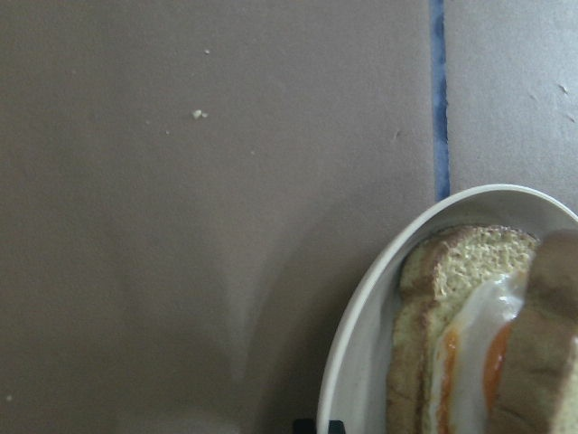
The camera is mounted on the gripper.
is the camera less than 10 inches away from pixel [419, 410]
Reply YES or NO.
YES
How far is pixel [331, 330] from where the picture was taken?
7.1 inches
Distance of pixel [340, 311] from camera < 5 inches? Reply YES or NO.
NO
